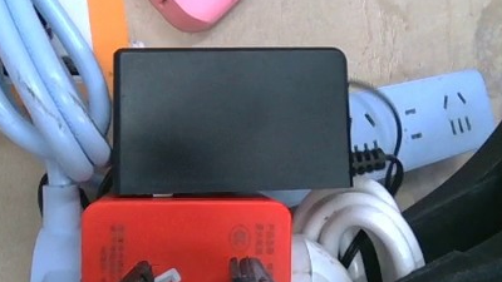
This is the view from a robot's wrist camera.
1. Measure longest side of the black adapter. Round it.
7 centimetres
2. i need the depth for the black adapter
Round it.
16 centimetres
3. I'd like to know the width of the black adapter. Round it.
4 centimetres
